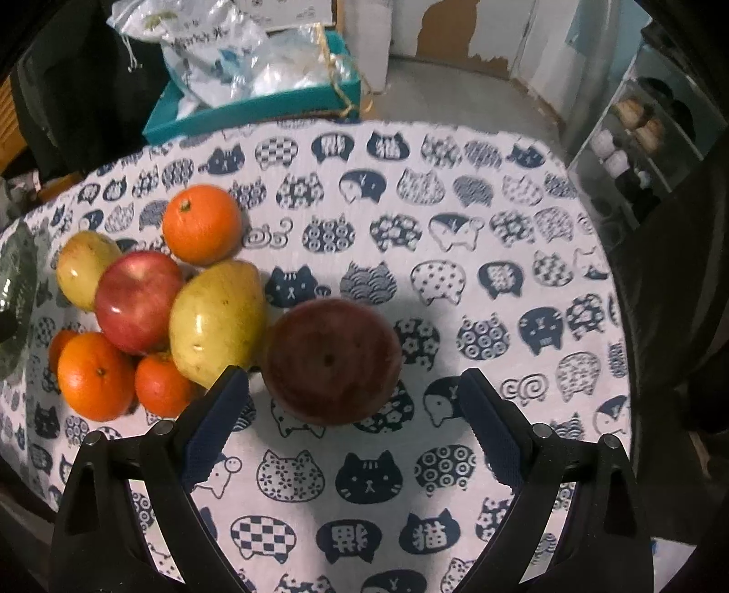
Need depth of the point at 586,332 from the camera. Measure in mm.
164 millimetres

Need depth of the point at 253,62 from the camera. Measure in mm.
310 millimetres

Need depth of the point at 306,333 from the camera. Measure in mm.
130 millimetres

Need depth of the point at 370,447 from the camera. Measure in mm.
158 millimetres

